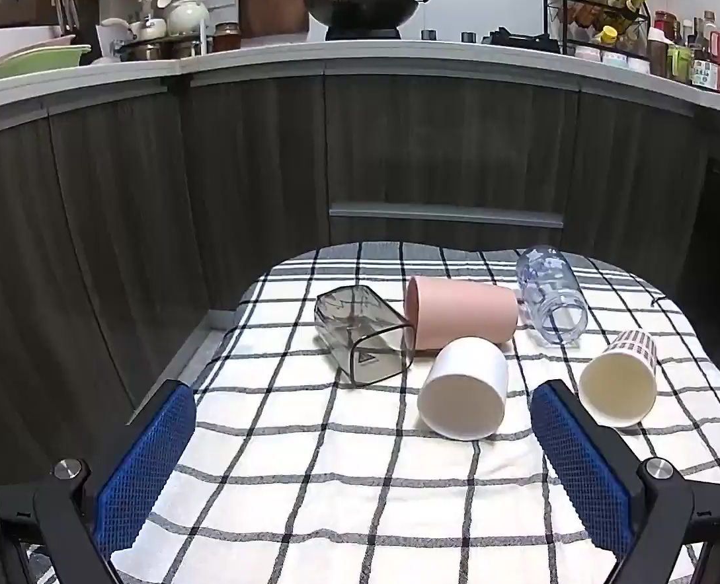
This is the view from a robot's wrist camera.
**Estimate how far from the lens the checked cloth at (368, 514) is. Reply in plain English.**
The distance from the camera to the checked cloth at (368, 514) is 24.7 cm.

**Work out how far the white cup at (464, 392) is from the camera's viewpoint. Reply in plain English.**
The depth at the white cup at (464, 392) is 28.3 cm.

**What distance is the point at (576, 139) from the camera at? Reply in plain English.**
The range from the camera to the point at (576, 139) is 80.3 cm.

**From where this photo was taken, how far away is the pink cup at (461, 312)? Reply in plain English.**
The distance from the camera to the pink cup at (461, 312) comes out to 37.4 cm.

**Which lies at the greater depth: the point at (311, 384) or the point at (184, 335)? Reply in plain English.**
Of the point at (311, 384) and the point at (184, 335), the one sitting further away is the point at (184, 335).

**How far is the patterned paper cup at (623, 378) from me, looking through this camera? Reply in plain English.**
The depth at the patterned paper cup at (623, 378) is 28.5 cm.

